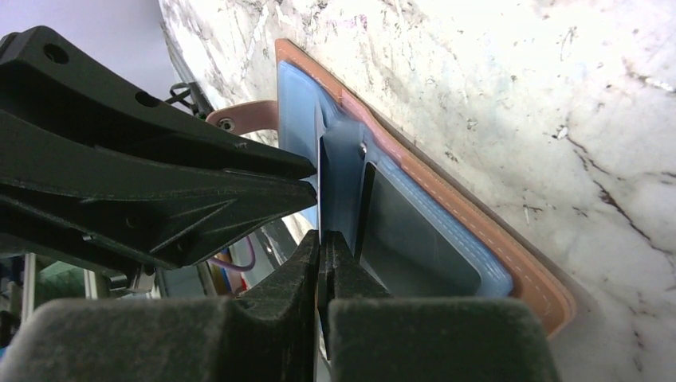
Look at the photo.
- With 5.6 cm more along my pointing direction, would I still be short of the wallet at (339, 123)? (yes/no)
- no
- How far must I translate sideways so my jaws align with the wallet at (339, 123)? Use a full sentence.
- The left-right offset of the wallet at (339, 123) with respect to the end effector is 0.7 cm to the right.
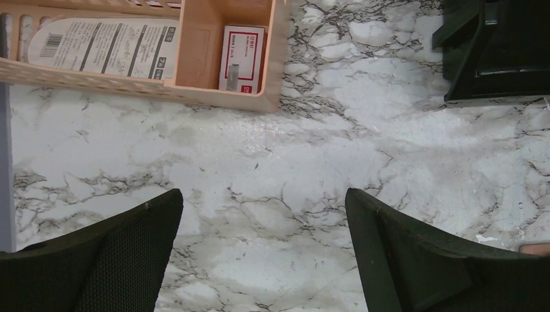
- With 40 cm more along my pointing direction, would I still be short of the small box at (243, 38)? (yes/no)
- no
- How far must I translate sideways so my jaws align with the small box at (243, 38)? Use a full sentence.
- The left-right offset of the small box at (243, 38) with respect to the end effector is 2.2 cm to the left.
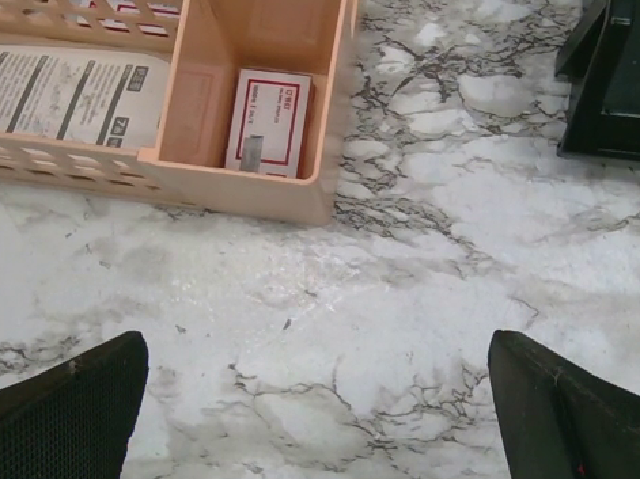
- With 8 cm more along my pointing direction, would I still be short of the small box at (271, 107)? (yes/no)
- yes
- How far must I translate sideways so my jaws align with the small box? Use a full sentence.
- The left-right offset of the small box with respect to the end effector is 3.0 cm to the left.
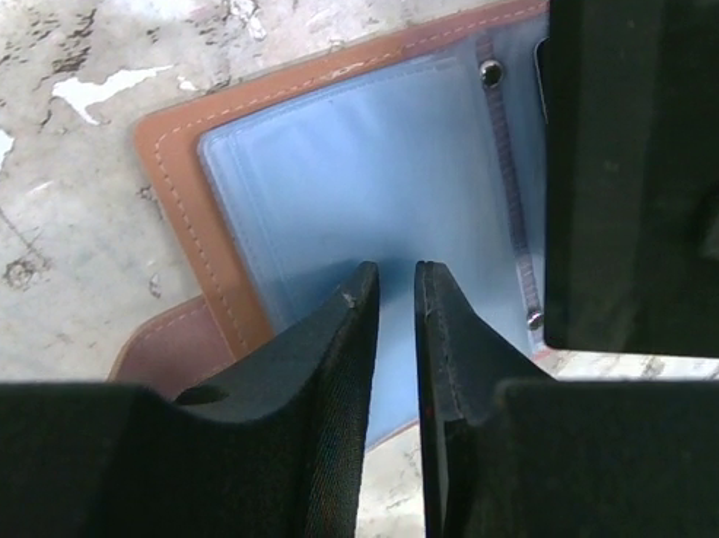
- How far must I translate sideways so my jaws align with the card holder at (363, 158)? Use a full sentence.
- The left-right offset of the card holder at (363, 158) with respect to the end effector is 0.7 cm to the left.
